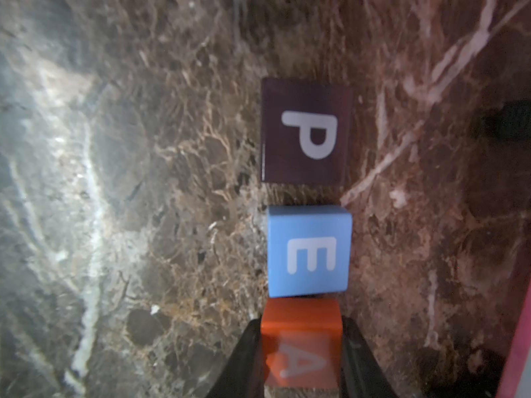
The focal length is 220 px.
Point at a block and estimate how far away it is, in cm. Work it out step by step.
Position in the image: (308, 231)
Edge pixels: (267, 251), (350, 250)
Size in the image = √((350 − 267)² + (251 − 250)²) = 83 px
Physical size ≈ 3.0 cm
Depth = focal length × physical size ÷ size in the image = 220 × 3.0 ÷ 83 = 8.0 cm
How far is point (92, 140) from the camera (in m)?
0.076
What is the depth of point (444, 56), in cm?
9.0
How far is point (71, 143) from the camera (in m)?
0.075
